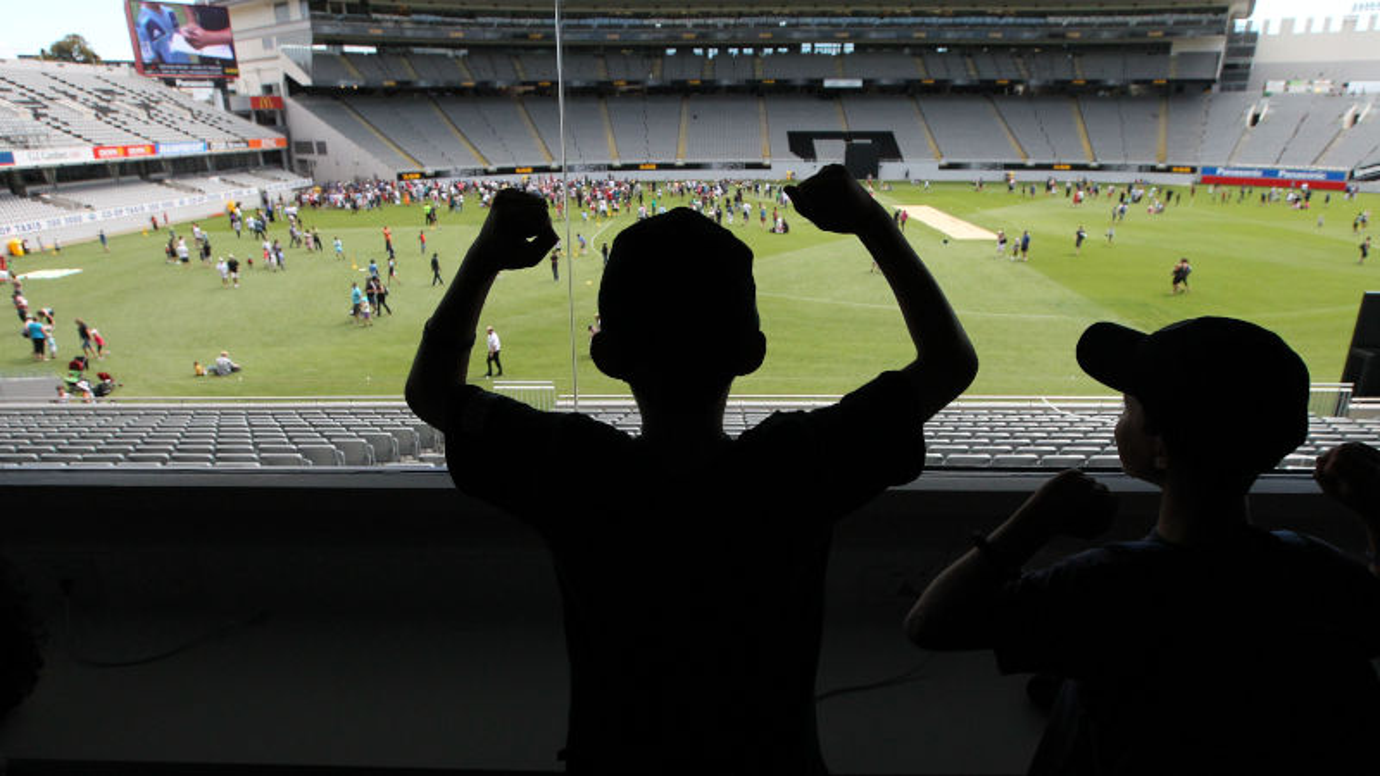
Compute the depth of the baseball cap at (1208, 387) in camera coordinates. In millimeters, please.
916 mm
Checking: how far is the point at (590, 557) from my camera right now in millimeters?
886 mm
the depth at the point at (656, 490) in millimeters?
878 mm
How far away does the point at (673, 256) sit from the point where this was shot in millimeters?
872 mm
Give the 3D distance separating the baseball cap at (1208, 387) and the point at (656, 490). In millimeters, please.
575 mm
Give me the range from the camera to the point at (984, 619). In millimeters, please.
921 mm
